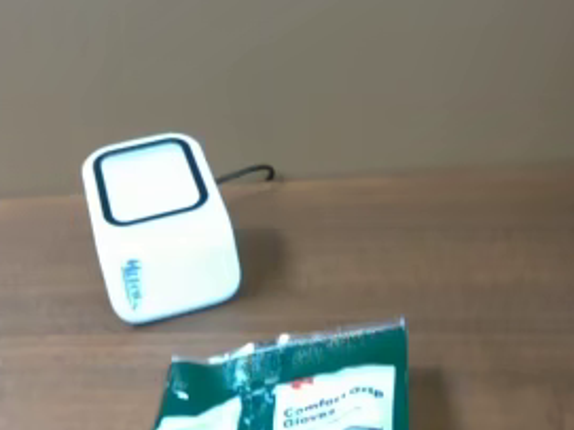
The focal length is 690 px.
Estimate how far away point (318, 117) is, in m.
0.62
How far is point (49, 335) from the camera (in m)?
0.46
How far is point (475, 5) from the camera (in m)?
0.56
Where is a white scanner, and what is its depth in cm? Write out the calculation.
Location: (153, 195)
Opposite edges: (96, 242), (226, 209)
Size in pixels = √((226 - 96)² + (242 - 209)²) = 134 px
Physical size ≈ 8.7 cm
Depth = focal length · physical size / size in pixels = 690 · 8.7 / 134 = 44.8 cm
